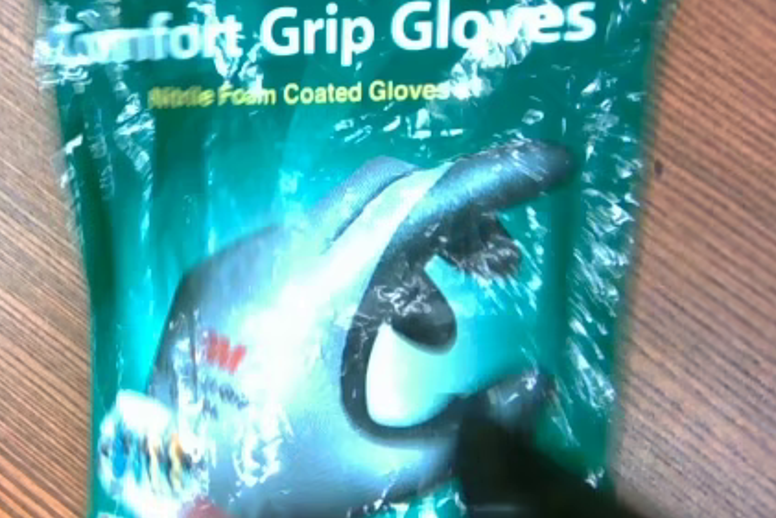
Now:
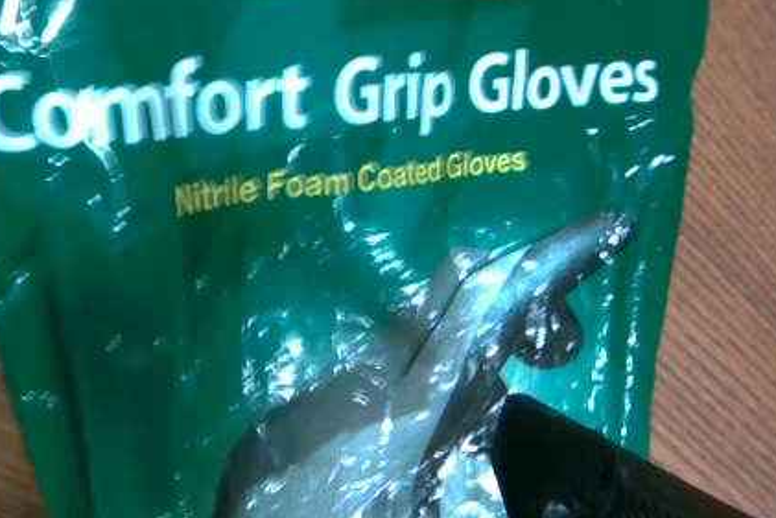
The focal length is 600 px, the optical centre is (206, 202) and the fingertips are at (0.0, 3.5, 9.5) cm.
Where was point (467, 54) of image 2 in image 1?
[386, 3]
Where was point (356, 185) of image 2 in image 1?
[282, 98]
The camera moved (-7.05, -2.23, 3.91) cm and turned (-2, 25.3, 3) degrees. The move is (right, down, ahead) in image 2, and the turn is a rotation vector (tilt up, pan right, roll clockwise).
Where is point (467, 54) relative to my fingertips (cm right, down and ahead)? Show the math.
Match in image 1: (386, 3)
Lens distortion: small
Corrected for the turn = (386, 3) rotated by (2, -25.3, -3) degrees = (105, -17)
Shift in x = 105 − 467 = -362 px
Pixels from centre = 105 − 206 = -101 px
Depth = (focal length × move right − pixels from centre × move ahead) ÷ shift = (600 × (-7.05) − (-101) × 3.91) ÷ (-362) = (-4230 − (-394.91)) ÷ (-362) = -3835.09 ÷ (-362) = 10.6 cm
Right of the camera = (x − centre x) × depth ÷ focal length = (467 − 206) × 10.6 ÷ 600 = 4.6 cm
Down from the camera = (y − centre y) × depth ÷ focal length = (54 − 202) × 10.6 ÷ 600 = -2.6 cm
From the fingertips = (right, down, depth) − fingertips = (4.6, -2.6, 10.6) − (0.0, 3.5, 9.5) = (4.6, -6.1, 1.1) cm
Would closing now pinch that exact spot? no
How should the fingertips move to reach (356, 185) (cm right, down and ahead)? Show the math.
Match in image 1: (282, 98)
Lens distortion: small
Corrected for the turn = (282, 98) rotated by (2, -25.3, -3) degrees = (3, 74)
Shift in x = 3 − 356 = -353 px
Pixels from centre = 3 − 206 = -203 px
Depth = (focal length × move right − pixels from centre × move ahead) ÷ shift = (600 × (-7.05) − (-203) × 3.91) ÷ (-353) = (-4230 − (-793.73)) ÷ (-353) = -3436.27 ÷ (-353) = 9.7 cm
Right of the camera = (x − centre x) × depth ÷ focal length = (356 − 206) × 9.7 ÷ 600 = 2.4 cm
Down from the camera = (y − centre y) × depth ÷ focal length = (185 − 202) × 9.7 ÷ 600 = -0.3 cm
From the fingertips = (right, down, depth) − fingertips = (2.4, -0.3, 9.7) − (0.0, 3.5, 9.5) = (2.4, -3.8, 0.2) cm
Would closing now pinch that exact spot? no
